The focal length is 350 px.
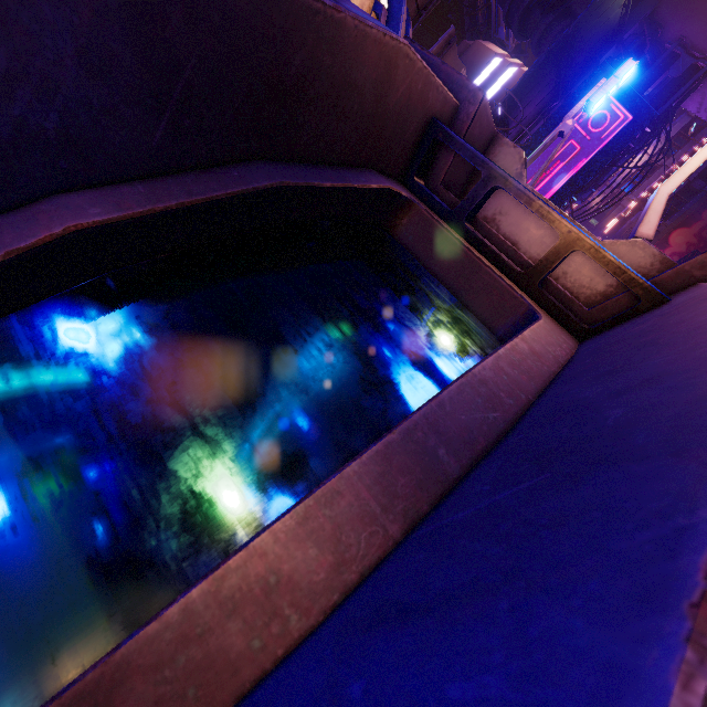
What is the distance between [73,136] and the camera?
41.1 inches

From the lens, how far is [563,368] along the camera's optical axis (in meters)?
1.37

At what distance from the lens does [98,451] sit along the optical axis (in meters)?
0.96

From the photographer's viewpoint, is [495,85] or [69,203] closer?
[69,203]

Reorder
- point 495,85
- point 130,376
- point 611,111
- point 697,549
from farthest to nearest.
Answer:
point 495,85 > point 611,111 > point 130,376 > point 697,549

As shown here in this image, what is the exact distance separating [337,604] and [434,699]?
34 centimetres

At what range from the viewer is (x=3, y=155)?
3.20 feet

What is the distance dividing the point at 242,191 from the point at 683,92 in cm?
2983

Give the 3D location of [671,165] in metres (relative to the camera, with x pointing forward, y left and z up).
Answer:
(37.97, -34.11, 20.23)

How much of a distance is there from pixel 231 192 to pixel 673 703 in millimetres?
1518

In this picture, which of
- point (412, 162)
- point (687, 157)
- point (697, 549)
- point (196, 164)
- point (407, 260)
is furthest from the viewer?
point (687, 157)

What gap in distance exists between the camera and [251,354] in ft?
3.85

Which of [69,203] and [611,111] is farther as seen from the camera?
[611,111]

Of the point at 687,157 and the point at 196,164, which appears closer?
the point at 196,164

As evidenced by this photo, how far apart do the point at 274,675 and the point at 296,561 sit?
176 mm

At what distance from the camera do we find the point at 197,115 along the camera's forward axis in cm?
122

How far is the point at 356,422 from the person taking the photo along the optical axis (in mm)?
1131

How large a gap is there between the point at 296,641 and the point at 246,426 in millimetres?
541

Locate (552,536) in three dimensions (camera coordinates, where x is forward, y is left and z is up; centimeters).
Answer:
(54, -30, -28)

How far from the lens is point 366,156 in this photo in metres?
1.86

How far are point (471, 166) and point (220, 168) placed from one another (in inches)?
76.5

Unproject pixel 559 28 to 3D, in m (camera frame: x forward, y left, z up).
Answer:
(22.83, -13.30, 21.01)

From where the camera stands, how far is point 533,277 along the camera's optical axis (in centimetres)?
189
